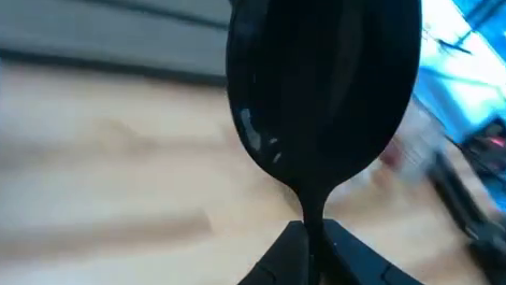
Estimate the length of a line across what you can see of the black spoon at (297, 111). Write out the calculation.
Actual span ~ 4.7 cm
Edges: (231, 111), (405, 111)
Span in the image = 405 - 231 = 174 px
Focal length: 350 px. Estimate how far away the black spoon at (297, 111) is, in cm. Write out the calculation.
Depth = focal length * actual span / span in the image = 350 * 4.7 / 174 = 9.5 cm
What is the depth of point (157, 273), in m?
0.333
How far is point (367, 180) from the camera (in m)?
0.486
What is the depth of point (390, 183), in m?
0.535
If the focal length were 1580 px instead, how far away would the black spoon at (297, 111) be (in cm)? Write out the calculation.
Depth = focal length * actual span / span in the image = 1580 * 4.7 / 174 = 42.7 cm
